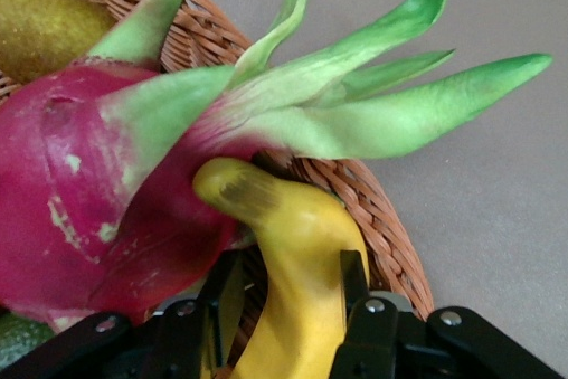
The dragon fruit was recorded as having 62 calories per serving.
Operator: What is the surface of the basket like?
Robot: It has a woven wicker texture.
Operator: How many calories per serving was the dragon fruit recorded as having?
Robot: 62 calories
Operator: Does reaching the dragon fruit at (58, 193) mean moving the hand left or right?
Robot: left
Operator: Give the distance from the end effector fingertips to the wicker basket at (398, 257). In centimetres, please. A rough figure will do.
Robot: ~5 centimeters
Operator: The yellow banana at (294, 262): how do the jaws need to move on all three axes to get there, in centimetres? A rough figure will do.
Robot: right 0 centimeters / up 2 centimeters / back 2 centimeters
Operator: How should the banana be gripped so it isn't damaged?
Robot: gently, without squeezing hard
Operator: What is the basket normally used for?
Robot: holding fruit or other items
